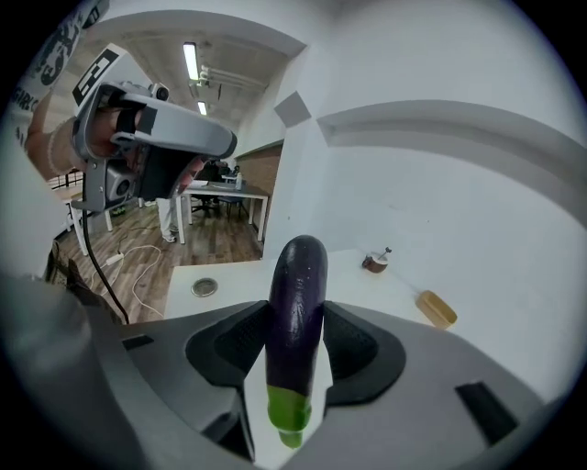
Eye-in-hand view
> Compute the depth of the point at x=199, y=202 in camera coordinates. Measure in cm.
around 305 cm
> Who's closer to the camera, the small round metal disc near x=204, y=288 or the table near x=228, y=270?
the small round metal disc
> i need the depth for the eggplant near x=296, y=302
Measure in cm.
around 10 cm
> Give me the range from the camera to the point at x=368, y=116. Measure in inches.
around 22 in
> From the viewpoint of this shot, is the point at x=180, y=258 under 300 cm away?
yep
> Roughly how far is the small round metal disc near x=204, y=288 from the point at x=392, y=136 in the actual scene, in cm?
around 101 cm
